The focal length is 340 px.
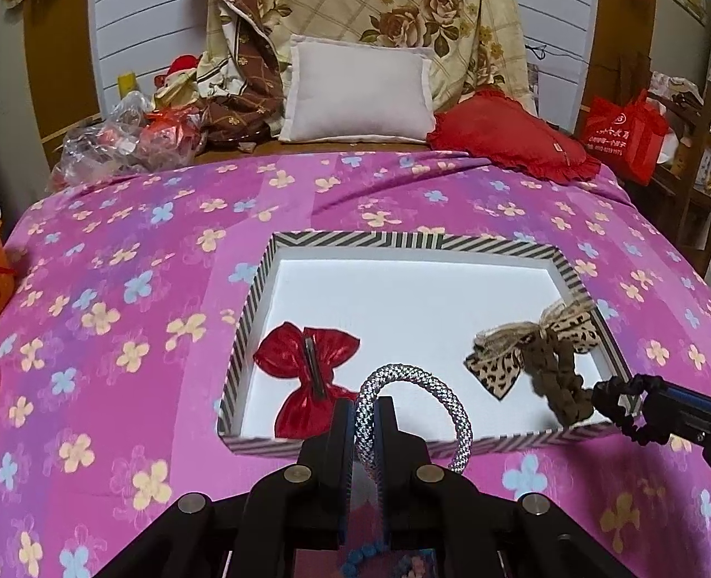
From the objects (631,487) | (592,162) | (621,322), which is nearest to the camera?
(631,487)

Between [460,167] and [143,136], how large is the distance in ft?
2.479

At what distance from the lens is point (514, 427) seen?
0.740 ft

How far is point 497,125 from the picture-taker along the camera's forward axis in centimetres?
68.2

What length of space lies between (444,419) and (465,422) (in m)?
0.106

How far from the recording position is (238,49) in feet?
2.276

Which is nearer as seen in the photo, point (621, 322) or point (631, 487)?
point (631, 487)

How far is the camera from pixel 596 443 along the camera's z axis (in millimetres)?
208

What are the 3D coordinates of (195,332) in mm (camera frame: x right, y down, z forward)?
(-151, 38, 295)

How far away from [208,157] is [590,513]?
94.8 cm

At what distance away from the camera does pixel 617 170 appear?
0.853 meters

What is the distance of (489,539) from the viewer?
0.050 meters

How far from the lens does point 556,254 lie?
0.350m

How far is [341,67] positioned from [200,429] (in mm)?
916

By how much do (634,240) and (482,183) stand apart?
12.24 inches

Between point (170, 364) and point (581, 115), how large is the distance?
148.2cm

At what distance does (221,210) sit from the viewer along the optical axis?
1.535ft

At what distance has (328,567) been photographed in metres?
0.155

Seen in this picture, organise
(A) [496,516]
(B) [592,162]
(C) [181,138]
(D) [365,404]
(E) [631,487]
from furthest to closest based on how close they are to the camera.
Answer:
(C) [181,138] → (B) [592,162] → (E) [631,487] → (D) [365,404] → (A) [496,516]

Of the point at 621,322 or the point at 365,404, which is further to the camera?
the point at 621,322

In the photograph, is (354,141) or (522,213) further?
(354,141)

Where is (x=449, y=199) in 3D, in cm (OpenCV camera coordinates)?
(14.2, -13.9, 49.9)

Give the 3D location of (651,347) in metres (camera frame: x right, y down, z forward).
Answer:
(0.345, 0.058, 0.283)
